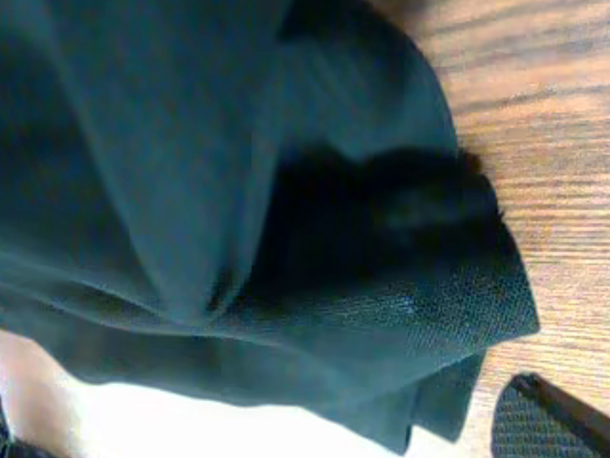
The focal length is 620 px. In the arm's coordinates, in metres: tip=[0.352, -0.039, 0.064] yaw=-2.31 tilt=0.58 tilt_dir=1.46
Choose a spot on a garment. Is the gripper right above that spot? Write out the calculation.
Garment: pixel (241, 210)
Spot straight below the gripper: (386, 158)
Offset right in the picture ~ -0.024 m
Offset up in the picture ~ -0.008 m
Picture right, in the arm's axes = (cos(yaw), sin(yaw)) = (cos(-2.31), sin(-2.31)) = (-0.674, -0.739)
Picture up, in the arm's axes = (-sin(yaw), cos(yaw)) = (0.739, -0.674)
Move = offset right * picture right + offset up * picture up = -0.024 * (-0.674, -0.739) + (-0.008) * (0.739, -0.674) = (0.010, 0.023) m
New position = tip + move = (0.352, -0.039) + (0.010, 0.023) = (0.362, -0.016) m
Length of the move = sqrt(0.010**2 + 0.023**2) = 0.025 m
Lined up (within 0.02 m)? 0.025 >= 0.02, so no
